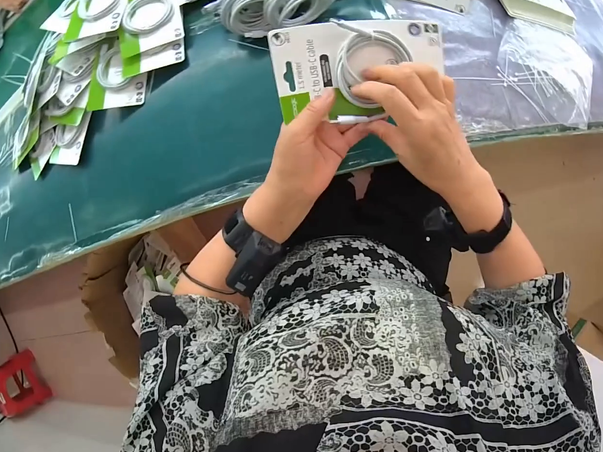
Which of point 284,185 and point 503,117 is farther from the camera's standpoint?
point 503,117

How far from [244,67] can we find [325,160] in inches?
7.82

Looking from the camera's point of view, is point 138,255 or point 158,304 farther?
point 138,255

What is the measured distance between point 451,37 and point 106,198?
22.70 inches

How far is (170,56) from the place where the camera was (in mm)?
361

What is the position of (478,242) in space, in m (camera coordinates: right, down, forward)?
(0.193, 0.016, 0.283)

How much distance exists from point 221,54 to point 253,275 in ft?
1.051

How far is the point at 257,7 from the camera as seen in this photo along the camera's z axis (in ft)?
1.120

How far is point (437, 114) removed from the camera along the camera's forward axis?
0.227m

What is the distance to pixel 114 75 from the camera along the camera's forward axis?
361 millimetres

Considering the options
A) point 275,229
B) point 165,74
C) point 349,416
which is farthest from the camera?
point 165,74

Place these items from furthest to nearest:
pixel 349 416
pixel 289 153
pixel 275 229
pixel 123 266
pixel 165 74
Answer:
pixel 123 266, pixel 165 74, pixel 275 229, pixel 289 153, pixel 349 416

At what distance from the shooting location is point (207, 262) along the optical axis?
32.7cm

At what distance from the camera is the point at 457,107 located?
1.124ft

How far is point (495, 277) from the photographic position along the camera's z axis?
28.8 cm

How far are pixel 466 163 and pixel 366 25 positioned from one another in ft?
0.538

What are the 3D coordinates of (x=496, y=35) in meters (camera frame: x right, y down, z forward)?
(0.302, -0.311, 0.324)

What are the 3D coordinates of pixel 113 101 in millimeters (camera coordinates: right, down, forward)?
(-295, -197, 366)

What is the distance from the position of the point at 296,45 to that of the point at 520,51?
36.8 centimetres

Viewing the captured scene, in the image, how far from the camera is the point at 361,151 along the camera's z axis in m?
0.371

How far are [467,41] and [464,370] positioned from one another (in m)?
0.434

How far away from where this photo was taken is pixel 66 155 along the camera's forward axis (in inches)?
15.42
